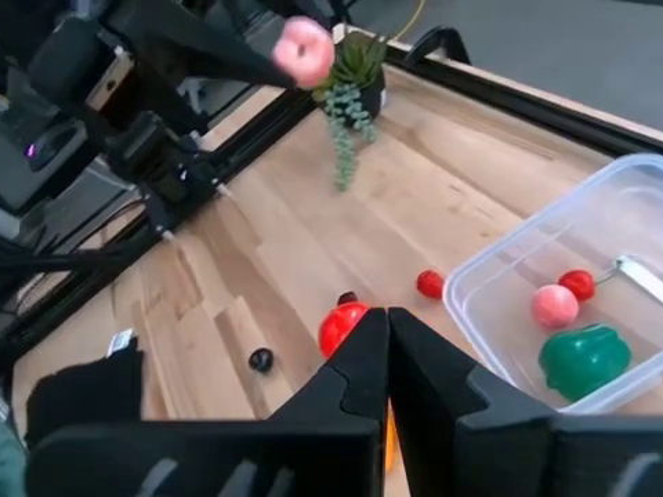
At what distance from the camera does the spot at pixel 80,134 appear? Answer in a sentence.
=> The range from the camera to the spot at pixel 80,134 is 99.9 centimetres.
Going by depth from the camera, is the spot at pixel 518,22 the nearer one relative to the spot at pixel 46,256? Write 1 for yes and 0 for no.
=> 0
the spot at pixel 109,374 or the spot at pixel 7,318 nearer to camera
Answer in a sentence.
=> Of the spot at pixel 109,374 and the spot at pixel 7,318, the lower depth value goes to the spot at pixel 109,374.
Are the camera and the spot at pixel 431,262 separated by more than 30 centimetres? Write 1 for yes and 0 for no.
=> 1
Could you check if the spot at pixel 383,253 is closer to the camera than 90 centimetres? Write 1 for yes and 0 for no.
=> 1
